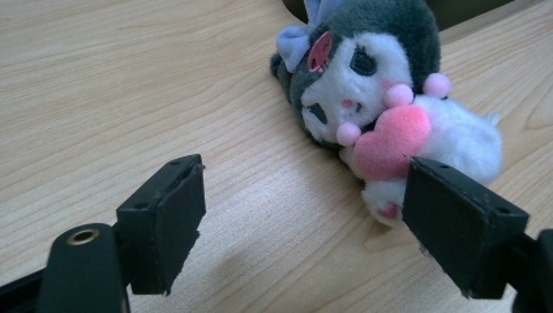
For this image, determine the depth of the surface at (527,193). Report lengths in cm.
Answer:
Around 13.9 centimetres.
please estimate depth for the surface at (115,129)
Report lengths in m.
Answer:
Approximately 0.156 metres.
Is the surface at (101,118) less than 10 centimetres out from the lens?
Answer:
no
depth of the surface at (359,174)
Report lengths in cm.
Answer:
About 12.5 centimetres.
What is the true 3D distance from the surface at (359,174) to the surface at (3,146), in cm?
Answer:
Estimated: 18.2 centimetres.
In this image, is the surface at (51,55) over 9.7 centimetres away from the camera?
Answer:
yes
